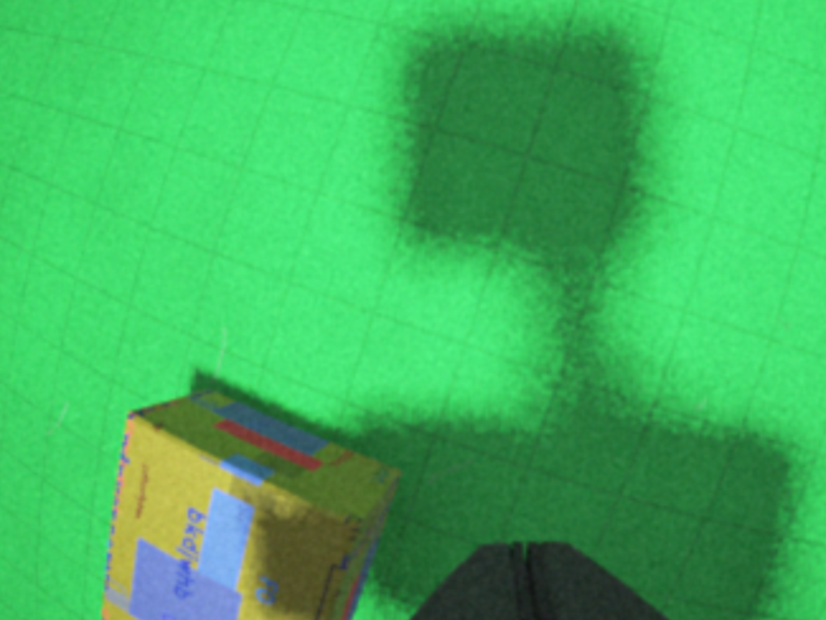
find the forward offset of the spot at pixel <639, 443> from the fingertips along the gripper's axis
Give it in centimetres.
About 3.1cm
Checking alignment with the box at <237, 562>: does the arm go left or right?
Left
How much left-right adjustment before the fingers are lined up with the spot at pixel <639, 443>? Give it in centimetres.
Right: 2.6cm
